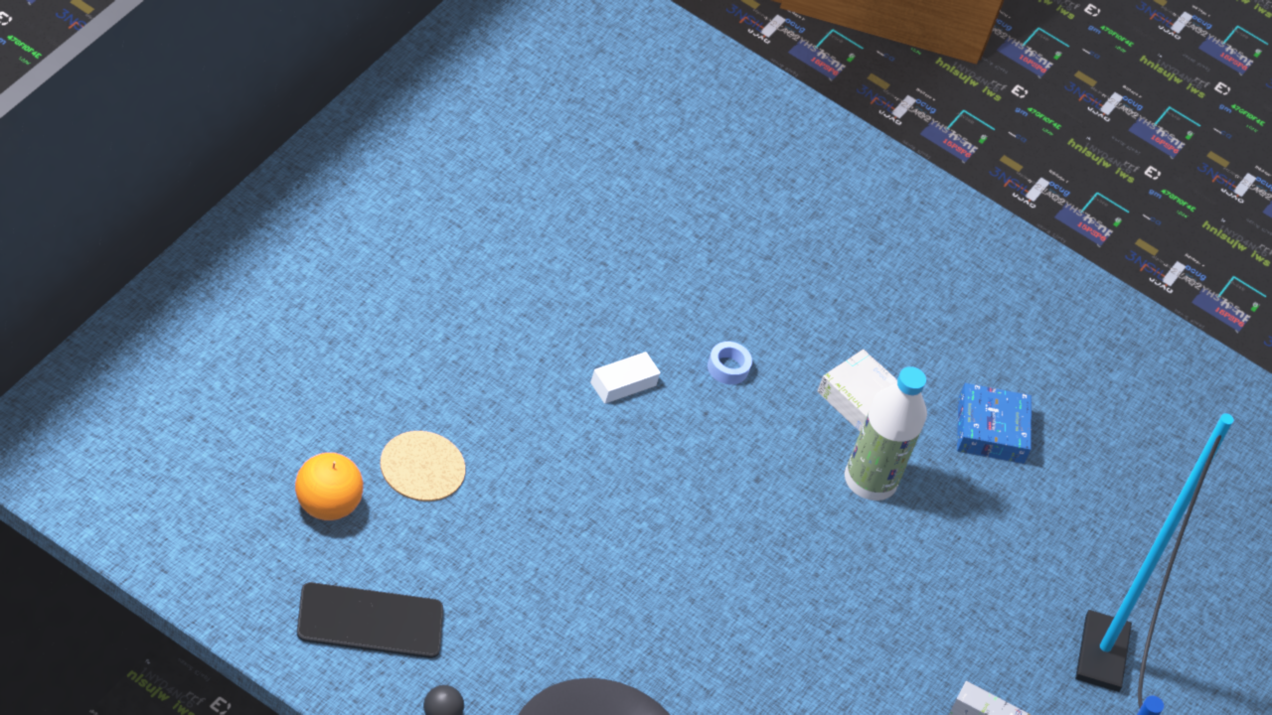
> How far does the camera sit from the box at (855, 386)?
13.2 ft
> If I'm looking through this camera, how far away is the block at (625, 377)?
13.0 ft
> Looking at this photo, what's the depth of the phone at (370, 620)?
12.2 ft
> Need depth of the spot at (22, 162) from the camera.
11.5 ft
